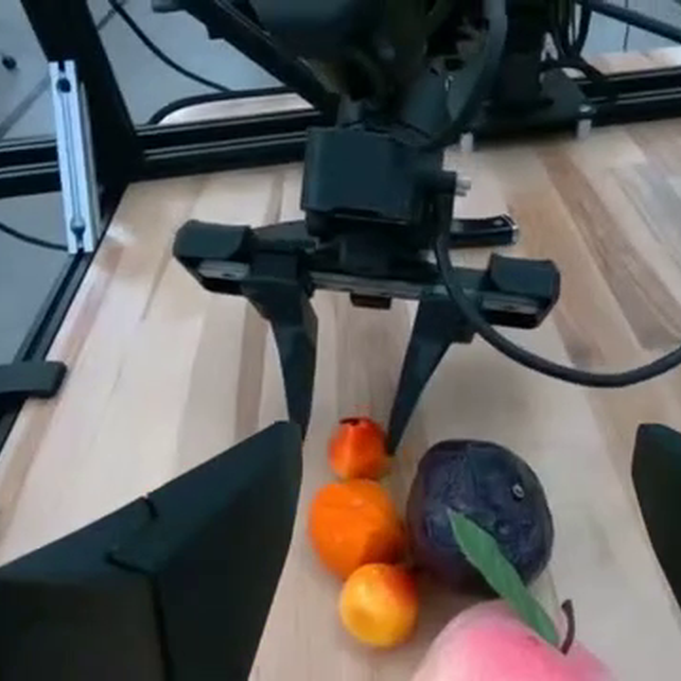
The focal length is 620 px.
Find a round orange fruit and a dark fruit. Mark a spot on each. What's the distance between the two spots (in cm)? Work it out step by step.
Round orange fruit: pixel (358, 454), depth ≈ 28.9 cm
Dark fruit: pixel (475, 481), depth ≈ 23.2 cm
Offset across the image ≈ 4.9 cm
Depth offset = 28.9 - 23.2 = 5.7 cm
Total distance = √(offset across the image² + depth offset²) = √(4.9² + 5.7²) = 7.5 cm
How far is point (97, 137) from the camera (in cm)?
51.3
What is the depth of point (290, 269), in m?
0.280
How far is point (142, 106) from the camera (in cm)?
59.9
